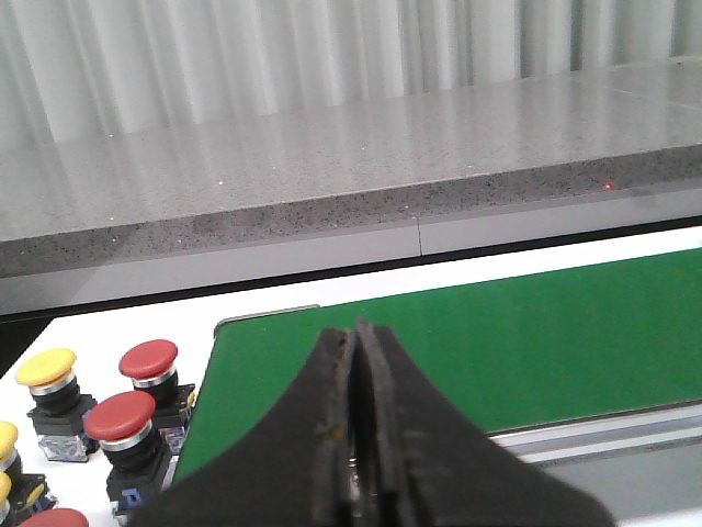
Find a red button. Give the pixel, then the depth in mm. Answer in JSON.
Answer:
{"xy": [148, 358], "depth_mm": 363}

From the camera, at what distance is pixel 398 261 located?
0.61 m

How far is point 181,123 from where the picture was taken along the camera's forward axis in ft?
3.37

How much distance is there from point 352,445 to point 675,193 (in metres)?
0.61

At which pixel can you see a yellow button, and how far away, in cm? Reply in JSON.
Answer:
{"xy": [47, 370], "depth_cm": 36.6}

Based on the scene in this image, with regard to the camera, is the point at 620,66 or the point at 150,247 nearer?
the point at 150,247

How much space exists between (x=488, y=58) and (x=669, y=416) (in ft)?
2.83

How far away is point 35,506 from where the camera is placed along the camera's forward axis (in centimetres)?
32.1

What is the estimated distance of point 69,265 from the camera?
58.8cm

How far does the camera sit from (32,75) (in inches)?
38.73

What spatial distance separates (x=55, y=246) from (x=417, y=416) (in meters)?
0.60

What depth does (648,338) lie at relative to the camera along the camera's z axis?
0.32m

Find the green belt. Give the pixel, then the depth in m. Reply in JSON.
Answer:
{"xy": [527, 342], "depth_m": 0.334}

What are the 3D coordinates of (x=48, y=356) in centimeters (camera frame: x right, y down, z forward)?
(-21.1, 8.0, 38.0)

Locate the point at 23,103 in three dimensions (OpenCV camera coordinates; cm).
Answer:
(-60.4, -25.3, 100.5)

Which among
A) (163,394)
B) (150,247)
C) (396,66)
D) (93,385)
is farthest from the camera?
(396,66)

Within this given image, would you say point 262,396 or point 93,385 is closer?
point 262,396

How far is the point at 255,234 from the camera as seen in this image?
581 mm

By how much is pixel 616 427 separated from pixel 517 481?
0.821 ft

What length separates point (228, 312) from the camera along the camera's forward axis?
0.56 meters
